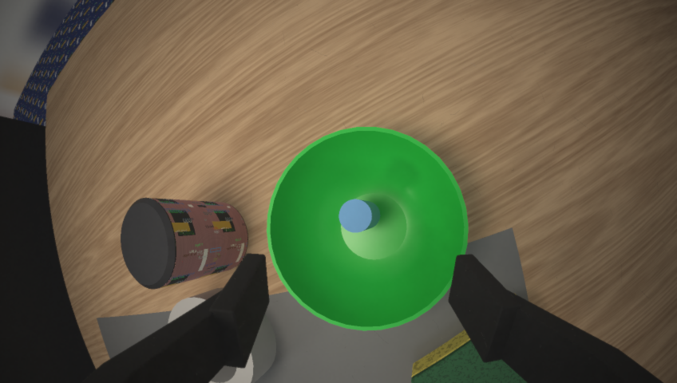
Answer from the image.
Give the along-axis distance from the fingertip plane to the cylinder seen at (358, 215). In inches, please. 4.1 inches
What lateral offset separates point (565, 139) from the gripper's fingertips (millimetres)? Right by 200 millimetres
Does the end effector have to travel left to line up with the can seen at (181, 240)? Yep
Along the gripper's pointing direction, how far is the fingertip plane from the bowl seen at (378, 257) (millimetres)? 135 millimetres
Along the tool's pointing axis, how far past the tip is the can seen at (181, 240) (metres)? 0.086 metres
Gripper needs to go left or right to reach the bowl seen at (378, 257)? Right
